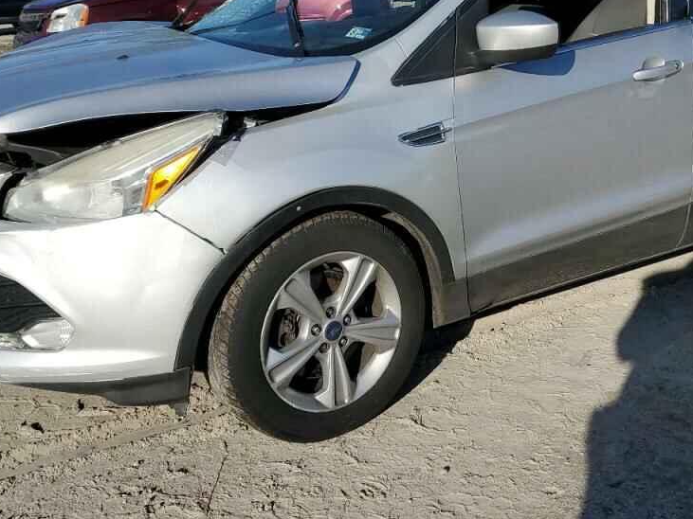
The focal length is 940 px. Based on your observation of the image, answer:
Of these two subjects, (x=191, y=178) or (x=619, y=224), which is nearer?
(x=191, y=178)

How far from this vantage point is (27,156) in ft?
10.2

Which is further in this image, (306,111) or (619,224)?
(619,224)

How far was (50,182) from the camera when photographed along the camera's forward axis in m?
2.88

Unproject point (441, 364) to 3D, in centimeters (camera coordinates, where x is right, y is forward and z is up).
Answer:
(39, 384, -42)

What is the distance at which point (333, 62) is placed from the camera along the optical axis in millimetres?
3111

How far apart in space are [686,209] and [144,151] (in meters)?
2.29

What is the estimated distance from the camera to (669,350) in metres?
3.83

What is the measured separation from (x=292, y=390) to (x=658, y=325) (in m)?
1.79

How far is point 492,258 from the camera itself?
3.40 meters

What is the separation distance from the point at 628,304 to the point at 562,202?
1.06 m

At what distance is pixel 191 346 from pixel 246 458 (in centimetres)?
54

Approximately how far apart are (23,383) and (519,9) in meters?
2.03

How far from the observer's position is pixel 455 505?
2919mm

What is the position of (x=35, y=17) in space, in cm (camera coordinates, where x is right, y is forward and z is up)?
(-394, 1201, 309)

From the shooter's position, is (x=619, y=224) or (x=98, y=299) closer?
(x=98, y=299)

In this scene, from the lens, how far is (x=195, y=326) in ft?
9.45

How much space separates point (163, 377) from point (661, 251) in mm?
2164

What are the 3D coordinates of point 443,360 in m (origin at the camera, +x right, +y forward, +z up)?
(0.40, 3.87, -0.41)

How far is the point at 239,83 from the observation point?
2.99 m

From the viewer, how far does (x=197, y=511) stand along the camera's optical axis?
2.97m
